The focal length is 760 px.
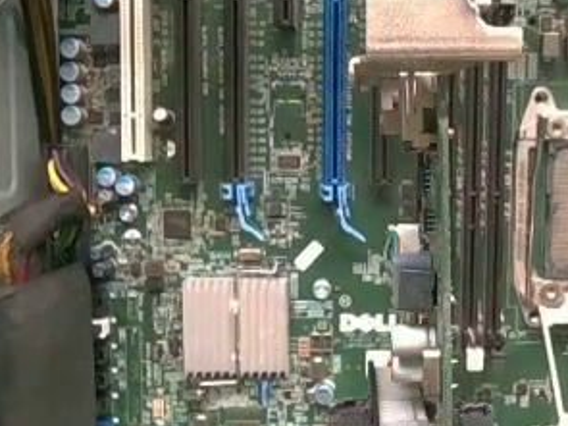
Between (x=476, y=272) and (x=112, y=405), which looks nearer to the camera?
(x=476, y=272)

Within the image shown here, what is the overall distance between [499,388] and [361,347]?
6.4cm

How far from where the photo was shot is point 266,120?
322 millimetres

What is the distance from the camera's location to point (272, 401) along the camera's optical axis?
1.095 feet

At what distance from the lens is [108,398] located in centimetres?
33.9

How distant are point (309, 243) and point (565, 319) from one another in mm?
113

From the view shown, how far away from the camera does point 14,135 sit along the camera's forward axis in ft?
0.994

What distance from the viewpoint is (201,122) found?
12.76 inches

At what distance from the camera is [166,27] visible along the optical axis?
1.057ft

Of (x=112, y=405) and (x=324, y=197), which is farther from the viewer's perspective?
(x=112, y=405)

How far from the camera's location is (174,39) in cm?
31.8

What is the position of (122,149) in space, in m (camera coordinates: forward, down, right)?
(0.322, -0.026, -0.066)

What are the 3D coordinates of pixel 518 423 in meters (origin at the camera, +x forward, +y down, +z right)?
(0.327, 0.093, 0.104)

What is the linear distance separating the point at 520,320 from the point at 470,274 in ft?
0.102

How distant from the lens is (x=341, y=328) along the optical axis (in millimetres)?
327

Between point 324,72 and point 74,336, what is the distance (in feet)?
0.463

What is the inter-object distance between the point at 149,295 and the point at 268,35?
0.399 feet

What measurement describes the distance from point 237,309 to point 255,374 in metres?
0.030

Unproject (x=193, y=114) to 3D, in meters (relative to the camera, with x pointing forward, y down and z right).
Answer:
(0.320, -0.041, -0.037)

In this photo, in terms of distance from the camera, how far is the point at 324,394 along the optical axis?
32.8 cm
